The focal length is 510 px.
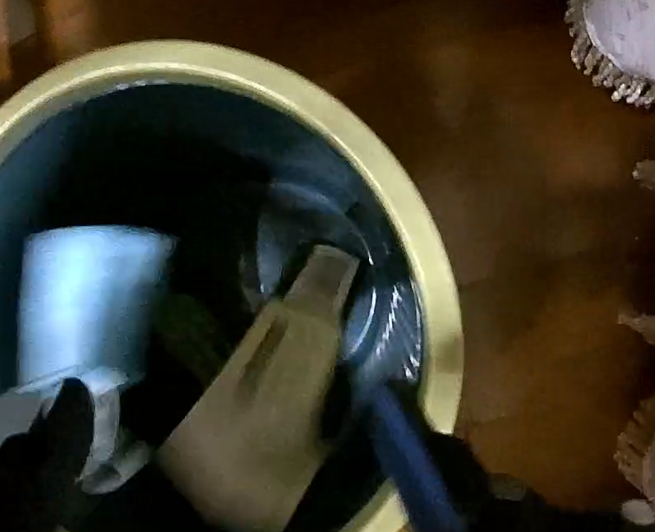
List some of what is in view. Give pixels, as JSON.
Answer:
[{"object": "mask", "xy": [92, 298]}]

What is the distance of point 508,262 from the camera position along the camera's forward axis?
371 mm

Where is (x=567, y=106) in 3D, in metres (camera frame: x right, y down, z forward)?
(0.194, -0.121, 0.351)

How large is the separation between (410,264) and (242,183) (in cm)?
22.4

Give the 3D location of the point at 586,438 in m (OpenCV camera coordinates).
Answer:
(0.234, 0.149, 0.384)

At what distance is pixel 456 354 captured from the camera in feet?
0.53

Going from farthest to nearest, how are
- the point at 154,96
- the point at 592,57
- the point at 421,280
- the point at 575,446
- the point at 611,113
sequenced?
the point at 575,446
the point at 611,113
the point at 592,57
the point at 154,96
the point at 421,280

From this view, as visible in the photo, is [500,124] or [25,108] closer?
[25,108]

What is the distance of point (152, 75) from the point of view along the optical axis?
0.553 feet

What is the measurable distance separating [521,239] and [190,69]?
29.0 centimetres

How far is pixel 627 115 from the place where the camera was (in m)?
0.34

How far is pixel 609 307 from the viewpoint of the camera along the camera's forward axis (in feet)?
1.20

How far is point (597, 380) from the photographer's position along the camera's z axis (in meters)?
0.38

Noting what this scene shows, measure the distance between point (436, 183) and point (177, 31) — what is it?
255mm

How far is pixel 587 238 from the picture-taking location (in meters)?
0.36

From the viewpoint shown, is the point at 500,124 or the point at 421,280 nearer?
the point at 421,280

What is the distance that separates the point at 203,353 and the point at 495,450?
0.850 ft

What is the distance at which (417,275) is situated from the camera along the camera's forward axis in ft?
0.52
